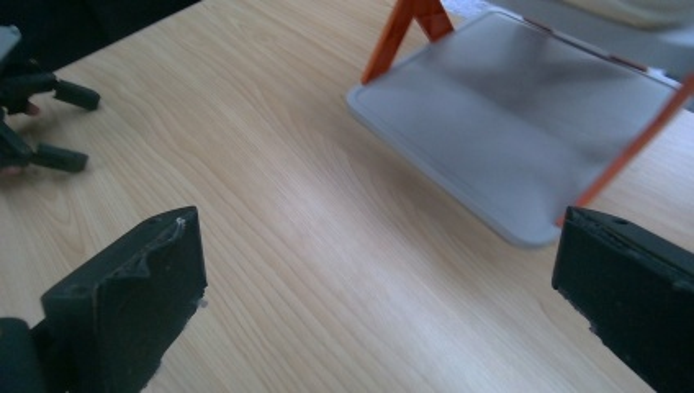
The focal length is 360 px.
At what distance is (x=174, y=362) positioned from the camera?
0.256 metres

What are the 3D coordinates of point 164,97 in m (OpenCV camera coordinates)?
(-0.215, -0.117, 0.419)

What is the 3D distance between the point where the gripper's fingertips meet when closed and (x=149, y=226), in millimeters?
63

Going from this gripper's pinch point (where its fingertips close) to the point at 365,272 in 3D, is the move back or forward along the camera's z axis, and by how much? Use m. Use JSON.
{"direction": "forward", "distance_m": 0.168}

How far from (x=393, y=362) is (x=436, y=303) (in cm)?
5.2

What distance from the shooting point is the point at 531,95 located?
0.362 meters

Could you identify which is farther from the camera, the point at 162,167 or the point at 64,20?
the point at 64,20

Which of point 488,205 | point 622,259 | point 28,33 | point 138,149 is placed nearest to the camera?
point 622,259

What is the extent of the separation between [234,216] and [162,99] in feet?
0.667

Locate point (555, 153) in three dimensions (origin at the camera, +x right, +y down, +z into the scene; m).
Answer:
(0.190, -0.039, 0.321)

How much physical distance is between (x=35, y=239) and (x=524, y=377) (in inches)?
16.55

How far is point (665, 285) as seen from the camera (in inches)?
2.40

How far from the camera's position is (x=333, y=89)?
1.316ft

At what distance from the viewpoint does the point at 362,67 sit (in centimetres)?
41.7

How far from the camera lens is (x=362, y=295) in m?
0.271

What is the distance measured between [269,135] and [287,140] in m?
0.021

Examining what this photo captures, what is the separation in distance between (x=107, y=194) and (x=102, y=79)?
0.195m

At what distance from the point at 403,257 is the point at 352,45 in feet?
0.946

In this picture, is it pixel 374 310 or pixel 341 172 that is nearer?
pixel 374 310

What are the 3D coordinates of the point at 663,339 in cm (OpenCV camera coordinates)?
(5.5, 2.5, 6.2)

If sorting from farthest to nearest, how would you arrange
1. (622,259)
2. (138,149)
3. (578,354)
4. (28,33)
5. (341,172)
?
(28,33) > (138,149) > (341,172) > (578,354) > (622,259)

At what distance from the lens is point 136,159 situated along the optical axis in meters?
0.369

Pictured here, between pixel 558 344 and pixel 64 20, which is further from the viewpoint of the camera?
pixel 64 20

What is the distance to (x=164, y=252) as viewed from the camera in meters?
0.070

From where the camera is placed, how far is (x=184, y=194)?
0.339m

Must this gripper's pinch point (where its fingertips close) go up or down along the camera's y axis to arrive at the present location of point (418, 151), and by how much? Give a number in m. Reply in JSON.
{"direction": "up", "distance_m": 0.049}

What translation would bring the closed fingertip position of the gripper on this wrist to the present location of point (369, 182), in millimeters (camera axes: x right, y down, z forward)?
(12, -19, 215)
